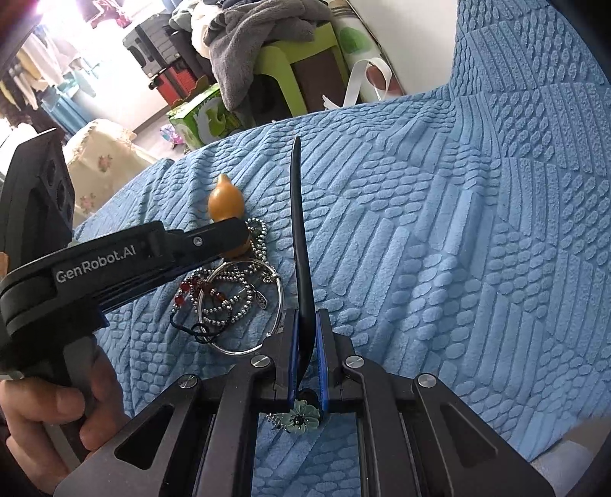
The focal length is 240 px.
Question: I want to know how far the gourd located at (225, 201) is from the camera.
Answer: 16.1 cm

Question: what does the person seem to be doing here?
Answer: they seem to be using a hand-held gripper to pick up or sort accessories on a bed-like surface.

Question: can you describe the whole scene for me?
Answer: a hand-held black gripper is over a textured blue quilted cover, with a dark curved stick at its jaws and a small pile of beads, a metal ring and a gourd-shaped item nearby. in the background there's a cluttered room with a green stool, a grey cloth, a green box and some hanging clothes.

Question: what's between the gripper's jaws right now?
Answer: a long, dark, curved stick that looks like a hair stick is between the jaws.

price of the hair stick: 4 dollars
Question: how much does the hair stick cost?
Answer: the hair stick costs 4 dollars.

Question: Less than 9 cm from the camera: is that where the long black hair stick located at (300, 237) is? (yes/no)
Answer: no

